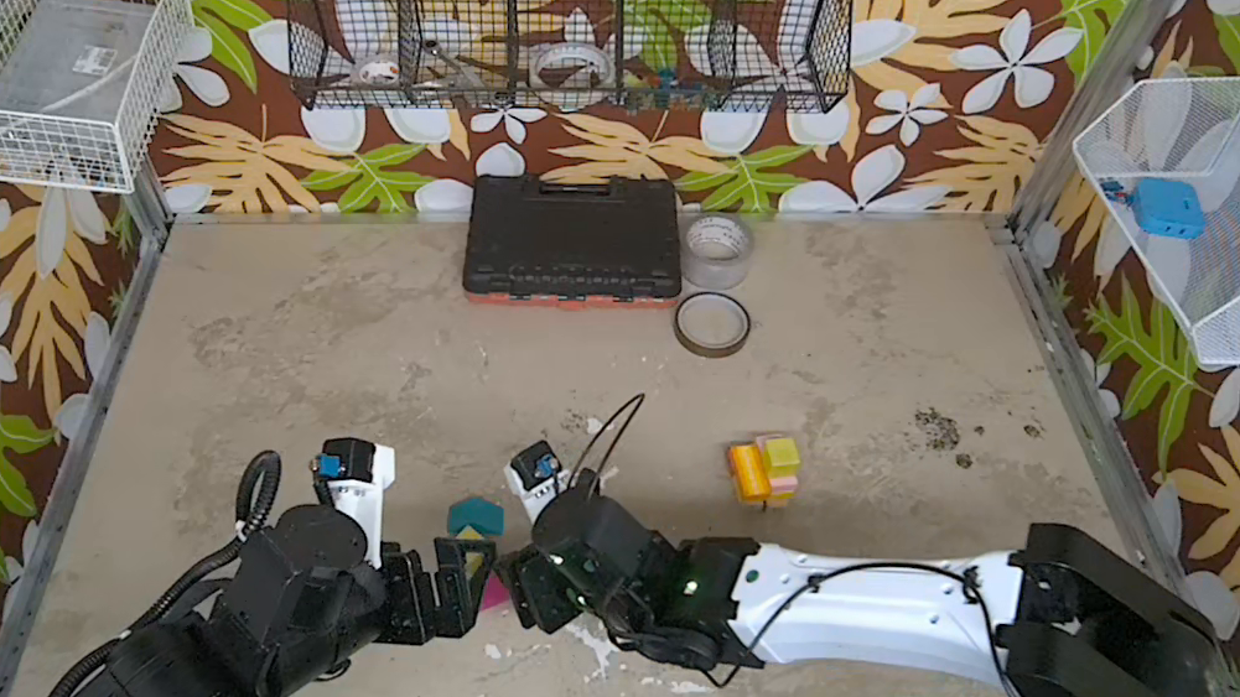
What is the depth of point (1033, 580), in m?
0.49
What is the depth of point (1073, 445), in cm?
102.4
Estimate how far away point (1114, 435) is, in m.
1.08
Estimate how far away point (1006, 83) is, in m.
1.10
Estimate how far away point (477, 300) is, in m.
1.13
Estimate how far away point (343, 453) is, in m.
0.64
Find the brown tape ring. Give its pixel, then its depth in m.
(707, 324), 1.106 m
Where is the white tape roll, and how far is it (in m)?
(566, 63), 1.003 m
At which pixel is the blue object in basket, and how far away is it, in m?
(1165, 208), 0.877 m
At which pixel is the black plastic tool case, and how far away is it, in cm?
(527, 239), 115.5 cm
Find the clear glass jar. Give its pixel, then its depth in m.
(715, 248), 1.187 m
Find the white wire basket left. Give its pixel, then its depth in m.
(55, 66), 0.871 m
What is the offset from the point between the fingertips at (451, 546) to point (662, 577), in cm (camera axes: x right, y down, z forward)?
15.8, 0.0, -8.4
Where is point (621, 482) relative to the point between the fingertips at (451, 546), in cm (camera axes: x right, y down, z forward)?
15.8, -0.3, 25.7
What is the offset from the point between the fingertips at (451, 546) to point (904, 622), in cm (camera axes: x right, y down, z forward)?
27.7, -1.5, -22.0
